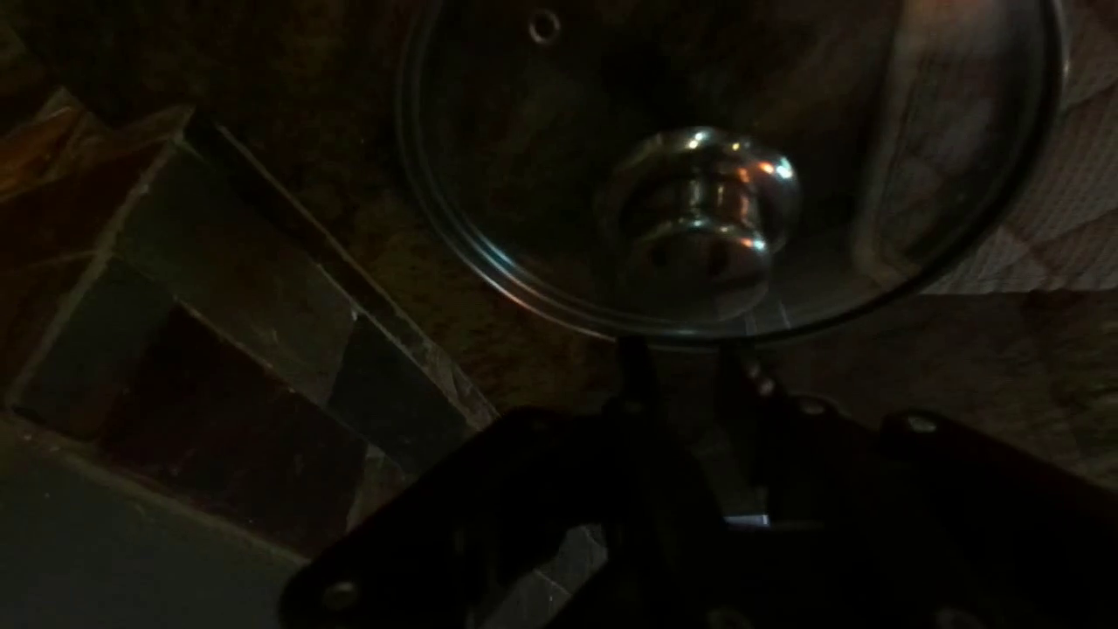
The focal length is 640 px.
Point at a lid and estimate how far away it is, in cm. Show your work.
Position in the image: (724, 97)
Edge pixels: (402, 171), (1029, 171)
Apparent span = 1029 − 402 = 627 px
Real span ≈ 20.1 cm
Distance from the camera = focal length × real span / apparent span = 640 × 20.1 / 627 = 20.5 cm
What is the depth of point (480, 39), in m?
0.187
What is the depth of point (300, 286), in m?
0.245
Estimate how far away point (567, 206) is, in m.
0.234
